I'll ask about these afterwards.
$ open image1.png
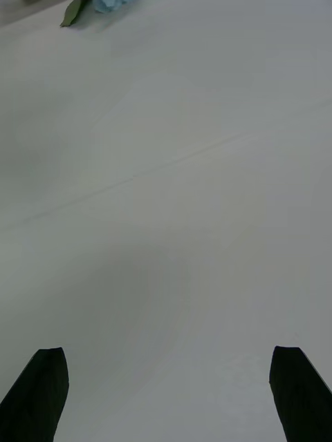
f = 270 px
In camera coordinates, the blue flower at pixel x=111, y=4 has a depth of 49.3 cm.
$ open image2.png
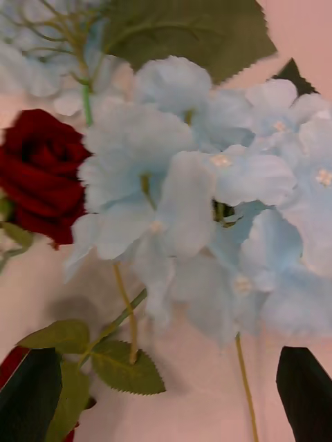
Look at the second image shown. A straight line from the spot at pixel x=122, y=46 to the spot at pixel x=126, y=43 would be 0.4 cm long.
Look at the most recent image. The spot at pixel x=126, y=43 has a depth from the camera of 20.9 cm.
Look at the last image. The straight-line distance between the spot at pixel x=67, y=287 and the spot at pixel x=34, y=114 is 14.8 cm.
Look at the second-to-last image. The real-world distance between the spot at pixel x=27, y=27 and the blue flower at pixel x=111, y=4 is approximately 17.8 cm.
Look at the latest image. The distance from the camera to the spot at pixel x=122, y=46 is 21.1 cm.
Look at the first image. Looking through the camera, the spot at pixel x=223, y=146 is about 39.2 cm away.
